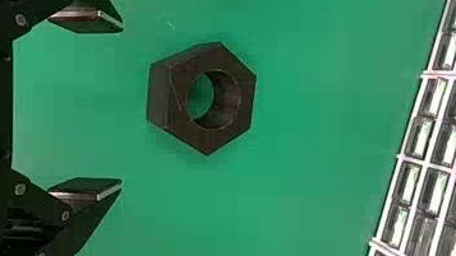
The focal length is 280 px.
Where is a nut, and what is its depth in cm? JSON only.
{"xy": [207, 131], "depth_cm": 23.5}
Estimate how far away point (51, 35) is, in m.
0.210
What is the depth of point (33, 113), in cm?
20.9
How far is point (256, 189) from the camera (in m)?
0.333
